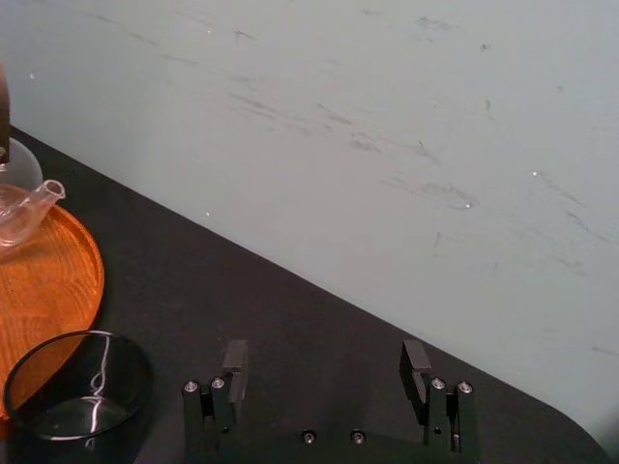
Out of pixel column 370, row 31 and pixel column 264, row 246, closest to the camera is pixel column 370, row 31.
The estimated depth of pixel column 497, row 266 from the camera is 14.5 inches.
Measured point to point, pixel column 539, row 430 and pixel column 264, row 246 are 13.3 inches apart.
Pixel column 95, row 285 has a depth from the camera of 12.7 inches.
